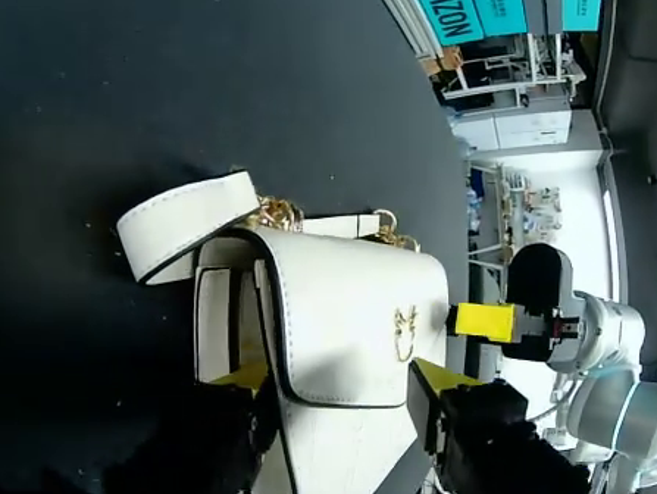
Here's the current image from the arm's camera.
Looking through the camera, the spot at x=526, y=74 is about 273.8 cm away.
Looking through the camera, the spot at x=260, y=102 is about 15.0 cm away.
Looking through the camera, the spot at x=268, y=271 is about 9.1 cm away.
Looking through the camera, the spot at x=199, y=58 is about 11.5 cm away.
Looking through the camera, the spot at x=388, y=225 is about 26.6 cm away.
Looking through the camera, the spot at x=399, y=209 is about 30.5 cm away.
